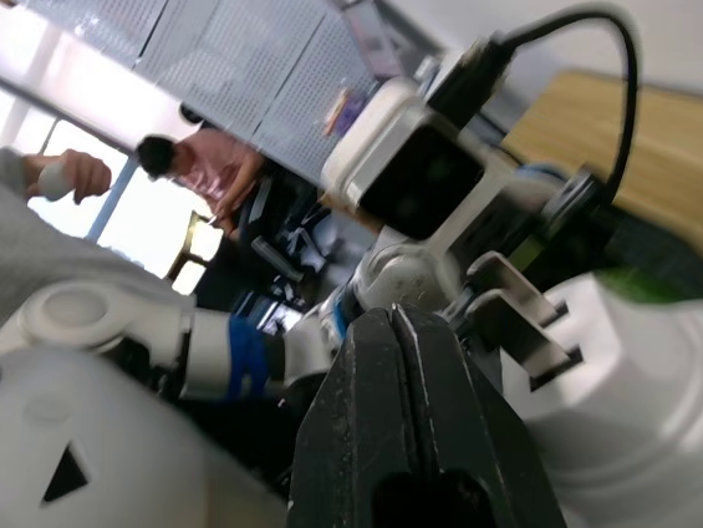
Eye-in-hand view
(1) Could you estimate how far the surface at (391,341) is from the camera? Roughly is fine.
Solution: 0.08 meters
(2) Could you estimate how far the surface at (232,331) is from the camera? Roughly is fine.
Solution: 0.36 meters
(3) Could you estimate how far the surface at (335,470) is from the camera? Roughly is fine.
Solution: 0.06 meters
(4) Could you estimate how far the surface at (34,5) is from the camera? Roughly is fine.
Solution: 1.23 meters
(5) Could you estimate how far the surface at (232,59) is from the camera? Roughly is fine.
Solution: 1.35 meters
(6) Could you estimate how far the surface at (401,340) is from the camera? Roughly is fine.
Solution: 0.08 meters
